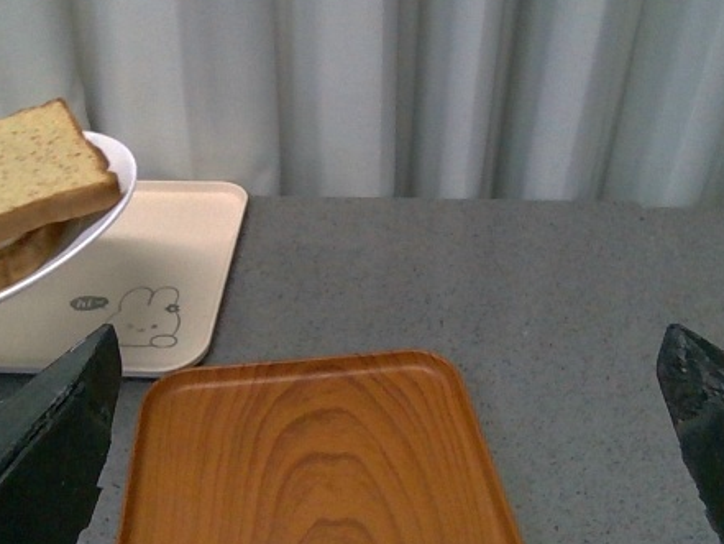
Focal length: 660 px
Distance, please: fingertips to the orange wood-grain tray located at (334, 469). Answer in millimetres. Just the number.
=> 333
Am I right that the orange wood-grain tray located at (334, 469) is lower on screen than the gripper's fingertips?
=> yes
